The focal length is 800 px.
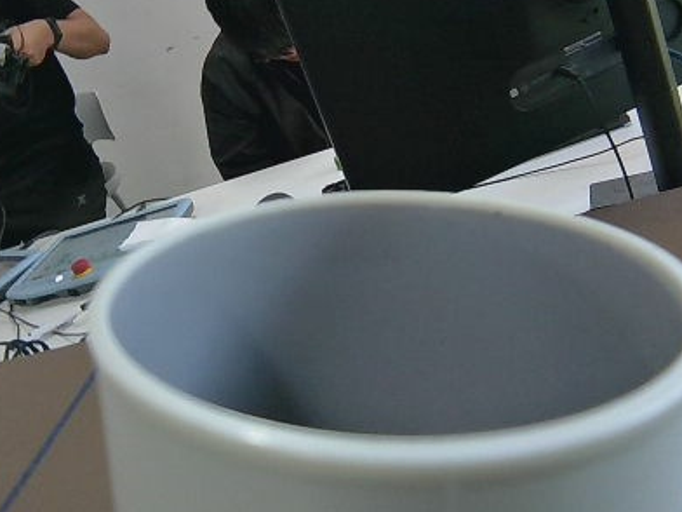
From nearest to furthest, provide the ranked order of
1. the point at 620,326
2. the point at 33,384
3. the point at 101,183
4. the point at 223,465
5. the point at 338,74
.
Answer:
the point at 223,465
the point at 620,326
the point at 338,74
the point at 33,384
the point at 101,183

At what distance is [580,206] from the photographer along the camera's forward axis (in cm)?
92.3

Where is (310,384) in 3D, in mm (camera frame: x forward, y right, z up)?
(152, -6, -24)

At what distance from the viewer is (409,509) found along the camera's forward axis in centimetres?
9.0

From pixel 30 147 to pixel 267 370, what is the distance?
184.1 cm

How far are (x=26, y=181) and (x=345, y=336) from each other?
6.007 feet

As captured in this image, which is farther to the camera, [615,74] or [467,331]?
[615,74]

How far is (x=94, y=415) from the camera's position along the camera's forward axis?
0.74 m

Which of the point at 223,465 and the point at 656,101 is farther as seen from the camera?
the point at 656,101

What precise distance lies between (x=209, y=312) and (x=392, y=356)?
37 mm

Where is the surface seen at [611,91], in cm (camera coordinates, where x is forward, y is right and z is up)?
(79.2, 26.5, 16.2)

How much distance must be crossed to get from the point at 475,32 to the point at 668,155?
0.21 metres

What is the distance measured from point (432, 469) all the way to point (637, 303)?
0.06 metres

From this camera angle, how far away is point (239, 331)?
140mm

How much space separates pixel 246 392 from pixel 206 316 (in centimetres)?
1.8

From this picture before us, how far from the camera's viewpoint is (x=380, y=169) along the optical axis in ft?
2.50

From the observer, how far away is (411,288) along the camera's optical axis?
148 millimetres

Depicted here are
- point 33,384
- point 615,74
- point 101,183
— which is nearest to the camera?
point 615,74

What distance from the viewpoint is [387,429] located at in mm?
156

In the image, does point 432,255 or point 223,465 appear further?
point 432,255

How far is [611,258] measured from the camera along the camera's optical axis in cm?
13.0

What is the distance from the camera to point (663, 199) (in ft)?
2.30

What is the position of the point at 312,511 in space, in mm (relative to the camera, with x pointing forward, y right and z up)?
(91, -3, -28)
